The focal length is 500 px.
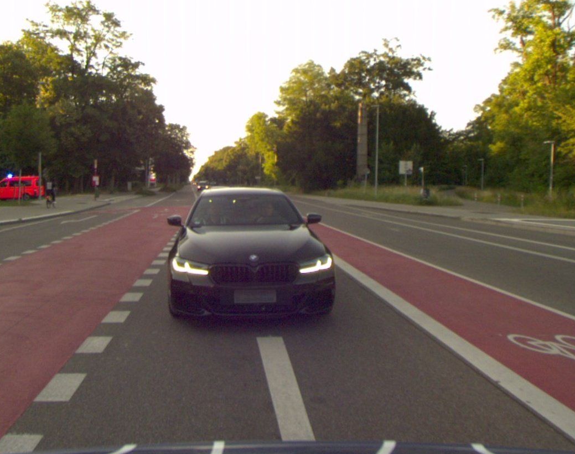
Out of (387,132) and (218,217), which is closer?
(218,217)

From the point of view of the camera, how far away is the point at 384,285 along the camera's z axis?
8551 mm

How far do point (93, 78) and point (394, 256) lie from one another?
46.5m

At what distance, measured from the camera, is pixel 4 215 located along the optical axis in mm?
22200

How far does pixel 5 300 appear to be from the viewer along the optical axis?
6.93 metres

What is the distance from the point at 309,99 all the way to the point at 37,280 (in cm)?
6764

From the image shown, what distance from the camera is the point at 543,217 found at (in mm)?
26736

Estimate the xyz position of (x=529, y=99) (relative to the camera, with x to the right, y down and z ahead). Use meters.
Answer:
(21.71, -11.95, 49.28)

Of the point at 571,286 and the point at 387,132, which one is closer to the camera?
the point at 571,286

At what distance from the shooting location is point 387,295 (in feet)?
25.4

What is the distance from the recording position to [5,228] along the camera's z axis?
18230 millimetres

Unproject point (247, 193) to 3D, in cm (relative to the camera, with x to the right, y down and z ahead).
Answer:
(-545, -426, 6179)

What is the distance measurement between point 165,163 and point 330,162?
86.3 ft

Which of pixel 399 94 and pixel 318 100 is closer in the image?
pixel 399 94

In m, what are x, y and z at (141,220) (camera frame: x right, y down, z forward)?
(-6.31, -0.26, 20.74)

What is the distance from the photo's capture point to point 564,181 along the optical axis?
39523 mm

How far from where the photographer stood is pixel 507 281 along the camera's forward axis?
9442 mm

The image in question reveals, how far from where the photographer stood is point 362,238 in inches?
606

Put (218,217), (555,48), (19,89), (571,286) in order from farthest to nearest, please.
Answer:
1. (19,89)
2. (555,48)
3. (571,286)
4. (218,217)

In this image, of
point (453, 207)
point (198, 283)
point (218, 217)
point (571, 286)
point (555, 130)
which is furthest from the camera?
point (555, 130)

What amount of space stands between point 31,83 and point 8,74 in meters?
2.63

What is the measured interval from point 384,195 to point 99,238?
3291cm

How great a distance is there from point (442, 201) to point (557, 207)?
1188 centimetres
